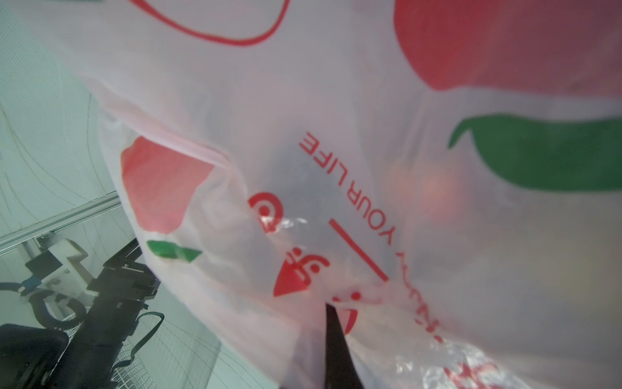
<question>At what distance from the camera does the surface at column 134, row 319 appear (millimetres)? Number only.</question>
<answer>321</answer>
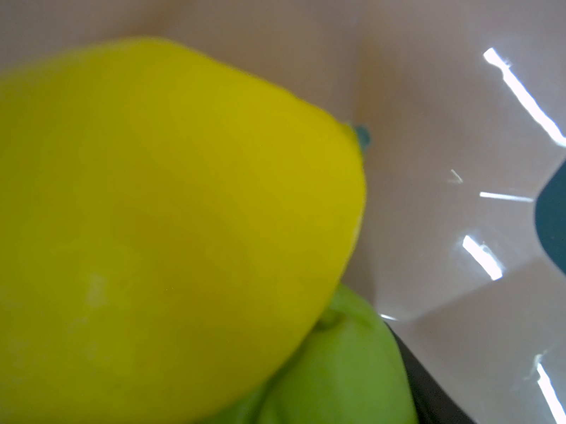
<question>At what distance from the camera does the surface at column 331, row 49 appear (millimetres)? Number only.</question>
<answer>64</answer>
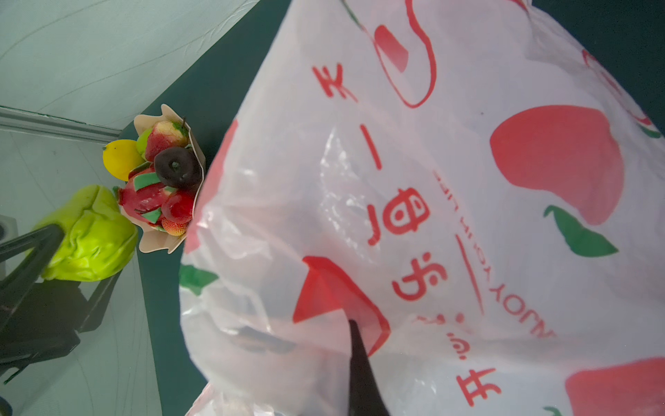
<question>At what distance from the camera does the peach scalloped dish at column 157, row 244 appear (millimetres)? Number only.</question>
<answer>413</answer>
